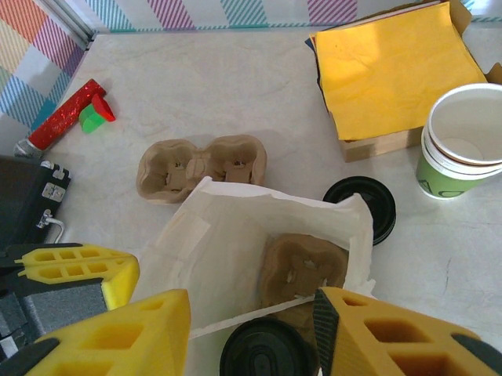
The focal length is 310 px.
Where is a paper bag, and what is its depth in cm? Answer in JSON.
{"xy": [236, 259], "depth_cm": 33.6}
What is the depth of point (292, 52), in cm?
57.2
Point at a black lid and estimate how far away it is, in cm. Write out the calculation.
Pixel: (267, 348)
Opposite edges: (224, 346), (309, 346)
Size in pixels = 309 − 224 = 85 px
True size ≈ 8.1 cm
Depth = focal length × true size ÷ size in pixels = 310 × 8.1 ÷ 85 = 29.5 cm
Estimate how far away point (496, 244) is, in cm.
37.2
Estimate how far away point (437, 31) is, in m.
0.46
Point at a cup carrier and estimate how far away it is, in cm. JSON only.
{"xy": [302, 270], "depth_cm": 42.0}
